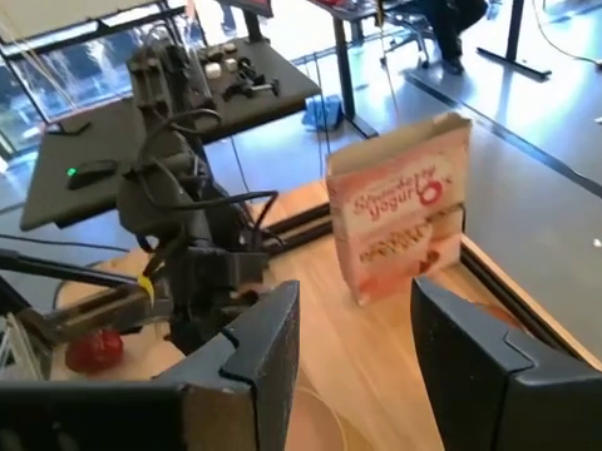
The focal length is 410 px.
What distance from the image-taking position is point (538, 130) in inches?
97.48

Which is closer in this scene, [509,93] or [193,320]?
[193,320]

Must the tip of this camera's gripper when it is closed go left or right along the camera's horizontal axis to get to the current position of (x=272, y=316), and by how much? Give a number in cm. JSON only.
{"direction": "left", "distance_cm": 2.1}

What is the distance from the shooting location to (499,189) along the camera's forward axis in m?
2.156

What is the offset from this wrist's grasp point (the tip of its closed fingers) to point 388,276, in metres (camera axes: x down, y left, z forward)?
(0.065, -0.129, 0.557)

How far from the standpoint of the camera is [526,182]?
7.064ft

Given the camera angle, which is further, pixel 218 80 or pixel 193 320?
pixel 218 80

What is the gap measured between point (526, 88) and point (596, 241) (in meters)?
1.580

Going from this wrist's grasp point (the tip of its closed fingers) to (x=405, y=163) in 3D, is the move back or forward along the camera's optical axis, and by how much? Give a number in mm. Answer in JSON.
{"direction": "forward", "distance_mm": 419}

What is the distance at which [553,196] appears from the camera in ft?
6.684

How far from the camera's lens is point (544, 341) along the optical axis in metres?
0.573

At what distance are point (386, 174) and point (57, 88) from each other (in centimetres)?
331.3

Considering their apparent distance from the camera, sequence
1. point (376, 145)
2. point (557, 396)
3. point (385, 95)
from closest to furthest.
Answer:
point (557, 396), point (376, 145), point (385, 95)

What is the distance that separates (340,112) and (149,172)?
8.863ft

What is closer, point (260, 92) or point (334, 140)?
point (260, 92)

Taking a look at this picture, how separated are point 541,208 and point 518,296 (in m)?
1.632

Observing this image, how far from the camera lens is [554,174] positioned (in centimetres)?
215.5

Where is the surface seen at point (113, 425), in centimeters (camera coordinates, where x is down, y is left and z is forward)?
(1.8, 1.7, 3.6)

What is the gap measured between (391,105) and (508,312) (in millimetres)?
2629

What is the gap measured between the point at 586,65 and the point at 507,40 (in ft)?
2.228

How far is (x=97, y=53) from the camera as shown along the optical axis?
3080mm

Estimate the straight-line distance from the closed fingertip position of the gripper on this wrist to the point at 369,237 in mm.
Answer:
497

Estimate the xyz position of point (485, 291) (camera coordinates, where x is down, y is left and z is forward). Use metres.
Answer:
(0.108, -0.305, 0.657)

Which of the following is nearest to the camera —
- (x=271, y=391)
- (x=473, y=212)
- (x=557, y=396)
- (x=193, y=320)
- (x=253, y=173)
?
(x=557, y=396)

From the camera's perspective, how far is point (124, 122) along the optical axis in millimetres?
1275

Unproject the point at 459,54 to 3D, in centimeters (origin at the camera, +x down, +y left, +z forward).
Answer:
(-143.5, -133.2, 334.9)

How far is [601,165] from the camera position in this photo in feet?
6.980
